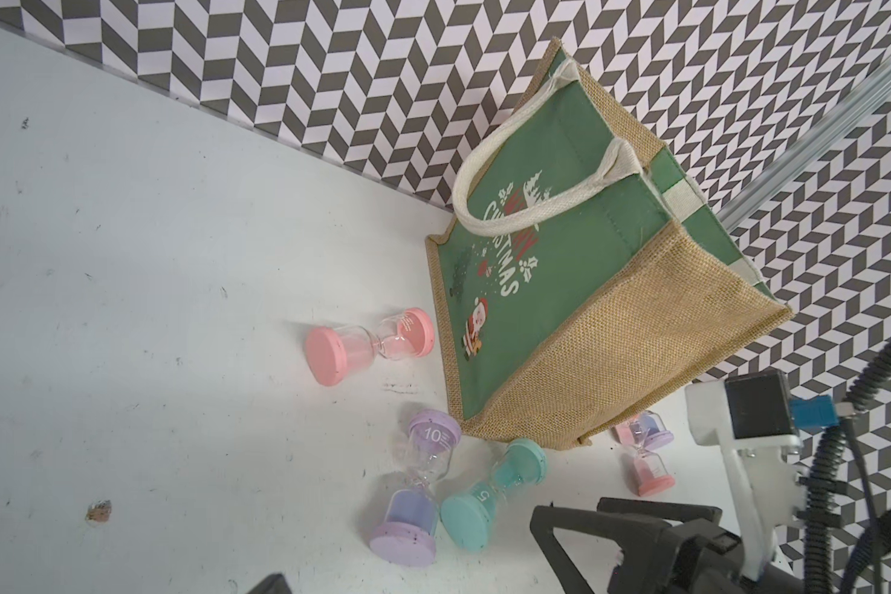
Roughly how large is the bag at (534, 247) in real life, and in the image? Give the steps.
Actual size ≈ 26.9 cm
Edges: (467, 158), (652, 404)
Size in pixels = √((652 - 467)² + (404 - 158)²) = 308 px
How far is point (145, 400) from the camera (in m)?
0.249
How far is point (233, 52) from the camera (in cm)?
39.2
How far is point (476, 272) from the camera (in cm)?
39.5
